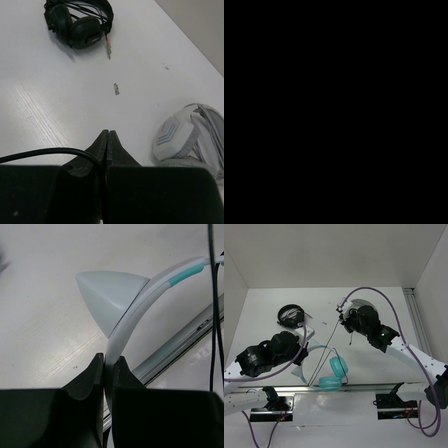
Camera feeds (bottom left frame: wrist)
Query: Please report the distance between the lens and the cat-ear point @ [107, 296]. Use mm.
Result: 116 mm
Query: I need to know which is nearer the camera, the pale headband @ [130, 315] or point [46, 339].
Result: The pale headband @ [130, 315]
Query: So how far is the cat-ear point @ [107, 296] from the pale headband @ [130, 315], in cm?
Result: 1.9 cm
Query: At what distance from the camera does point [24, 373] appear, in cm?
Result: 39.1 cm
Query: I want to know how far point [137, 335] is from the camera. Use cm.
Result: 38.8 cm
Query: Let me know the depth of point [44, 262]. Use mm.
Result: 391 mm
